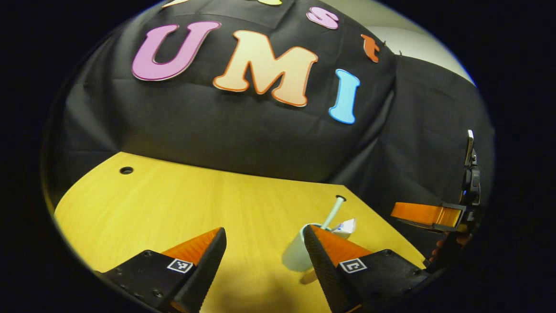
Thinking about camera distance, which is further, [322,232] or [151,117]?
[151,117]

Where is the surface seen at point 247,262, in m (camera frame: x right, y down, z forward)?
(-0.053, 0.226, 0.218)

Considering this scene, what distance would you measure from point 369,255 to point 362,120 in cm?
75.8

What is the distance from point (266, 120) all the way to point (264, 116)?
0.018 m

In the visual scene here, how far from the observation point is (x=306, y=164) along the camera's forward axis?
0.668 meters

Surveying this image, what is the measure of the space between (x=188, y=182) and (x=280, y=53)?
60.5 centimetres

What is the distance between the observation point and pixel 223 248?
11.2 centimetres

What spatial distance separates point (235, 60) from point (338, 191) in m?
0.763

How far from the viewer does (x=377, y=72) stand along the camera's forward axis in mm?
604

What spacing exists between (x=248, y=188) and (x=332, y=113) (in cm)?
48.1

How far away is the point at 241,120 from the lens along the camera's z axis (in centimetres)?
51.0

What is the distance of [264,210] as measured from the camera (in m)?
0.407

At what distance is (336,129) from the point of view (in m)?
0.639

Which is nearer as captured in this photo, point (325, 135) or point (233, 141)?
point (233, 141)

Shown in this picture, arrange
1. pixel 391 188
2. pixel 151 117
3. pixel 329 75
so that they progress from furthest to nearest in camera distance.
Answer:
1. pixel 391 188
2. pixel 329 75
3. pixel 151 117

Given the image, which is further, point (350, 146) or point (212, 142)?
point (350, 146)

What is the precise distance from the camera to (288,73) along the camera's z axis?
0.490 m

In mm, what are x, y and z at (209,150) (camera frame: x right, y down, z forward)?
(-248, -26, 515)

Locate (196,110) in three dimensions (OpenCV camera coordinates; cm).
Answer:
(-27.0, -18.1, 44.1)

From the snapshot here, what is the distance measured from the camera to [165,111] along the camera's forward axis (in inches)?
15.65

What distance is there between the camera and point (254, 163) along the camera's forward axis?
0.591m

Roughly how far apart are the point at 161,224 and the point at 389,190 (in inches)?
37.12

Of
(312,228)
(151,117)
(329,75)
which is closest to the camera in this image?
(312,228)
